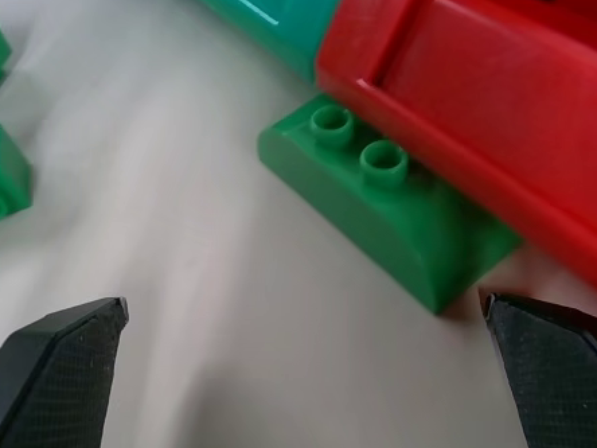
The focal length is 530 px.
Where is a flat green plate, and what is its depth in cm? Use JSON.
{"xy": [385, 203], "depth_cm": 10.2}
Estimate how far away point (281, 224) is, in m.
0.130
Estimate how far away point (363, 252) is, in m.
0.120
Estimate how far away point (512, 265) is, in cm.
11.2
